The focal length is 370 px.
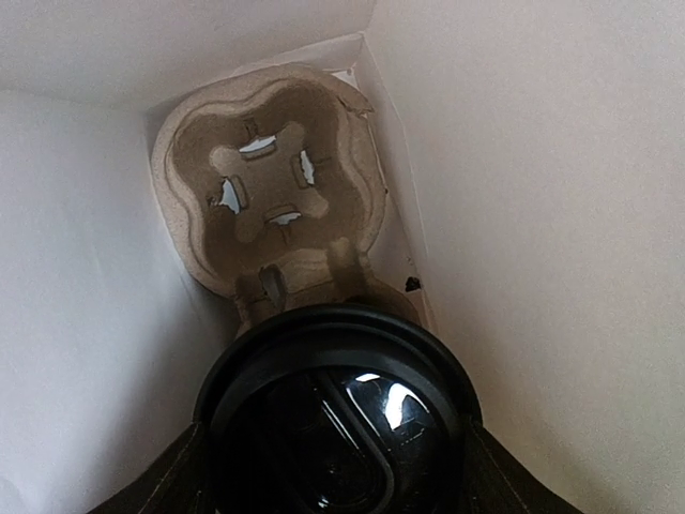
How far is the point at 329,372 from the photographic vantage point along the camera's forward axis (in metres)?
0.09

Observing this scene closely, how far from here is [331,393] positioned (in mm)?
86

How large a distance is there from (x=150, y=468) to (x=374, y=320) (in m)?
0.07

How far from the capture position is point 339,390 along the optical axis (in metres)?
0.09

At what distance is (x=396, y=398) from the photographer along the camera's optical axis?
8.6cm

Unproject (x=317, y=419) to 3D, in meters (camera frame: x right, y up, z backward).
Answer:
(-0.004, -0.041, -0.087)

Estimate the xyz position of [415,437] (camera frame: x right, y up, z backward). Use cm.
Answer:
(2.2, -4.6, -8.6)

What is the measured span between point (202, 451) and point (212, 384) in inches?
0.74

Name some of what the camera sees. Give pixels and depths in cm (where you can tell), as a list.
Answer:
- lidded black coffee cup [337, 412]: 8.6 cm
- pulp cup carrier [268, 171]

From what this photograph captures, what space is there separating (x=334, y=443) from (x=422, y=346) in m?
0.04

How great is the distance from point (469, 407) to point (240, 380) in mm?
63

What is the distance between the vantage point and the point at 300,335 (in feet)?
0.31

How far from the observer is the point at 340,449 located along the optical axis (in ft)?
0.28

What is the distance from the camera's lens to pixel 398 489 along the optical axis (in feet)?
0.28

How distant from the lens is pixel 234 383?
0.284ft
